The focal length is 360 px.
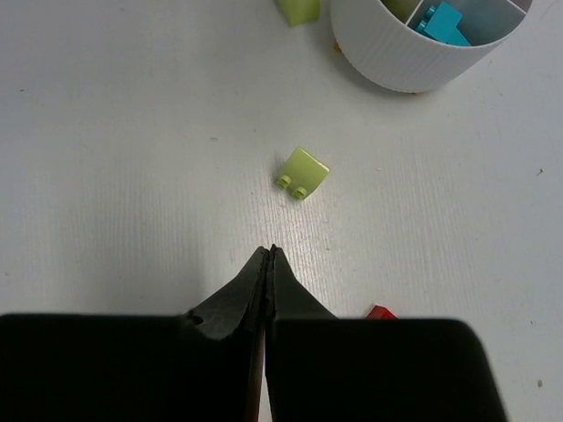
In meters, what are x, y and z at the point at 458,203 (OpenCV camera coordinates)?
(0.171, -0.007, 0.341)

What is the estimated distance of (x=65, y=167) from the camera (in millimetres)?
291

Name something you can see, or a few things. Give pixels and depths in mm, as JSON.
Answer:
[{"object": "lime lego", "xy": [303, 171], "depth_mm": 278}]

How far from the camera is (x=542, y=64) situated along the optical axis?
0.38 m

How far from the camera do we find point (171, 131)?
309 millimetres

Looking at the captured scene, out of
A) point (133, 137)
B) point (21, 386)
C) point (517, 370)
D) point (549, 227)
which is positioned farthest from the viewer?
point (549, 227)

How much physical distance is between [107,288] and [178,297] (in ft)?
0.18

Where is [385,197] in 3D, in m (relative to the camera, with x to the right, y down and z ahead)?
(0.096, -0.012, 0.330)

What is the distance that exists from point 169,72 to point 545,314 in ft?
1.38

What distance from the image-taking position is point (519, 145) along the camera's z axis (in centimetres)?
36.1

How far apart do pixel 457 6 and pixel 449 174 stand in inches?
5.64

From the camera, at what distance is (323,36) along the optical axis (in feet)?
1.14

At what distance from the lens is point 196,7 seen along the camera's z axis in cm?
33.0

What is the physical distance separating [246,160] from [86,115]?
138mm

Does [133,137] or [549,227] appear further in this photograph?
[549,227]

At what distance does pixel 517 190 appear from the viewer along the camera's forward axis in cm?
35.3

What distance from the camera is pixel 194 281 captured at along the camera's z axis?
292 millimetres

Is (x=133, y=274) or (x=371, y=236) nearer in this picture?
(x=133, y=274)
